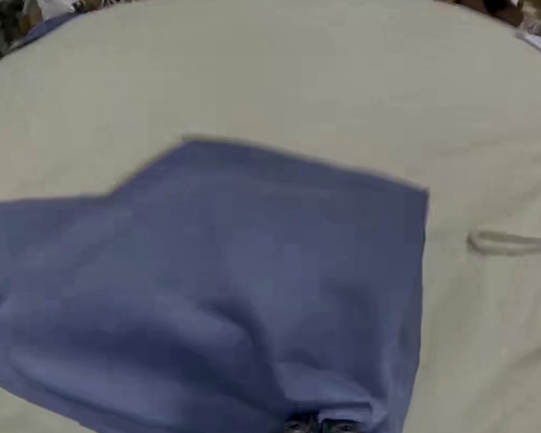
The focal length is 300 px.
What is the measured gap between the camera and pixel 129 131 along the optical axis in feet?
0.85

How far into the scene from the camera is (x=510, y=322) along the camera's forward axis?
12.6cm

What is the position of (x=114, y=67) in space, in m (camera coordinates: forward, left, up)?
(0.384, 0.230, 0.224)

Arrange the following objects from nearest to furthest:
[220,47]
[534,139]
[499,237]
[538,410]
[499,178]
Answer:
[538,410], [499,237], [499,178], [534,139], [220,47]

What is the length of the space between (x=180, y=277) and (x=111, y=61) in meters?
0.43

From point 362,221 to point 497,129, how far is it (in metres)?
0.21

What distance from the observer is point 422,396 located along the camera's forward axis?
11.4 cm

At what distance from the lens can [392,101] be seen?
26.1 cm

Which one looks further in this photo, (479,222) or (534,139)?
(534,139)

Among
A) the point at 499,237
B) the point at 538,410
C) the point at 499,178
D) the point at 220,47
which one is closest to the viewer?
the point at 538,410

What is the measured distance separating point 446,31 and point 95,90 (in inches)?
22.76

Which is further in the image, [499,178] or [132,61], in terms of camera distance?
[132,61]

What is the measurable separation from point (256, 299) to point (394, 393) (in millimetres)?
80

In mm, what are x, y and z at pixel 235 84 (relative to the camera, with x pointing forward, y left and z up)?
(291, 38, 132)

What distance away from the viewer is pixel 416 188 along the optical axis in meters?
0.19

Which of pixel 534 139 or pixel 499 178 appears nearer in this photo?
pixel 499 178

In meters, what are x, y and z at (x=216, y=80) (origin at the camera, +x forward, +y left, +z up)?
(0.302, 0.059, 0.143)

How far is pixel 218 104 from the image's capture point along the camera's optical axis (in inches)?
10.61

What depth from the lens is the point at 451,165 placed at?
0.20 m

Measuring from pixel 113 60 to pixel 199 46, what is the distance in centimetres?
14.7

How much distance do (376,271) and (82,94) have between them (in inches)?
16.09

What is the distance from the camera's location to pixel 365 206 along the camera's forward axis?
168 mm

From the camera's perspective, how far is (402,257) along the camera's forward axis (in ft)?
0.49
